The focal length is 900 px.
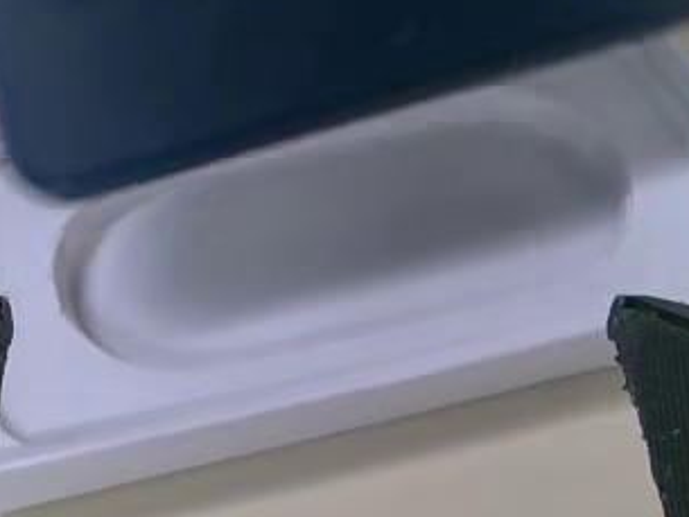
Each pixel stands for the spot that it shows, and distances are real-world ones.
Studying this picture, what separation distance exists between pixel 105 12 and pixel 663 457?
0.422 feet

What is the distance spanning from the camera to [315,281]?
7.86 inches

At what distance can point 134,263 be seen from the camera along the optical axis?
205 millimetres

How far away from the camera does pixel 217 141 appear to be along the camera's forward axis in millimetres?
169

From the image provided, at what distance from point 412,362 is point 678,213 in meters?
0.073

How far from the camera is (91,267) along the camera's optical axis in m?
0.204

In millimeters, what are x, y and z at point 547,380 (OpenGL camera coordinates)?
(40, -24, -182)

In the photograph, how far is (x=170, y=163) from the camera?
0.553ft

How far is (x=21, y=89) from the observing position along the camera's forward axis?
16.7 centimetres

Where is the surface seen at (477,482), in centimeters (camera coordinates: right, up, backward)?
(2.4, -4.2, -17.0)

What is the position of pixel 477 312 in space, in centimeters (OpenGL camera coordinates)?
(2.7, -1.1, -19.1)

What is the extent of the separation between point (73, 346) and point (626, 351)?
126mm

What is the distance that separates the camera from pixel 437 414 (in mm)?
180

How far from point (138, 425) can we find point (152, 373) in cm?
1.7

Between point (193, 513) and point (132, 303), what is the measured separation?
52 mm

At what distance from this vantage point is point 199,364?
18.8 centimetres

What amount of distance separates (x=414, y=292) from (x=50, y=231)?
0.088m

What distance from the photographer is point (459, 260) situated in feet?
0.660
